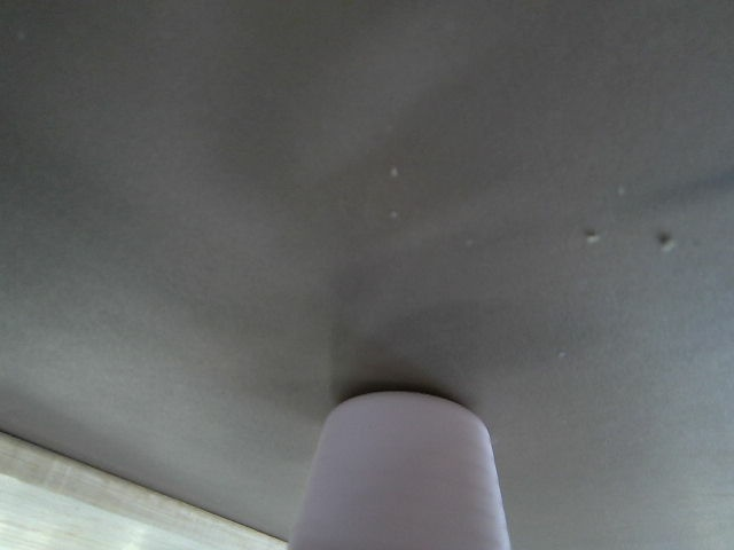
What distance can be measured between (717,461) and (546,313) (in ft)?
0.38

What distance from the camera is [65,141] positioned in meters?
0.10

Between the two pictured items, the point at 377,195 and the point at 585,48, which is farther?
the point at 377,195

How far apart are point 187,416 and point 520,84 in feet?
0.59

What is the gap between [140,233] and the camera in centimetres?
12.4

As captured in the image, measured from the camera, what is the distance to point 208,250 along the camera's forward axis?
126mm

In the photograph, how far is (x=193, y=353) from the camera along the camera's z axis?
0.550 ft

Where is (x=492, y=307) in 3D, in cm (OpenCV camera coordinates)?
(3.1, 0.9, 13.3)

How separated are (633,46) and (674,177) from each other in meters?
0.03

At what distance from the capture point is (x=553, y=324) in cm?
13.6

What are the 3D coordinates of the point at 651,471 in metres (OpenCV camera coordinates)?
(0.109, 0.076, 0.203)

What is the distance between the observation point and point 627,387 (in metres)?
0.16

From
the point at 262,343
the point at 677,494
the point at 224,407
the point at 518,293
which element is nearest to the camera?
the point at 518,293

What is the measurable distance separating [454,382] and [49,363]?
13.9cm

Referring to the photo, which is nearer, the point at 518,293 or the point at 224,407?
the point at 518,293

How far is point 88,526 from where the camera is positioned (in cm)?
32.0

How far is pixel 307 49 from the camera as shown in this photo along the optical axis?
8.4cm

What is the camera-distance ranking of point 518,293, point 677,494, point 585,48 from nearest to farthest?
point 585,48 < point 518,293 < point 677,494

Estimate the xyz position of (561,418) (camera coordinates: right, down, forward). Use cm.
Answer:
(6.4, 4.9, 17.7)

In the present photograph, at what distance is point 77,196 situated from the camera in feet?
0.38

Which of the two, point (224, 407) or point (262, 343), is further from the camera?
point (224, 407)

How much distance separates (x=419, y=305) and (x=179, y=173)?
0.07 metres

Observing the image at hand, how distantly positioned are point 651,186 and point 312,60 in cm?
6.5
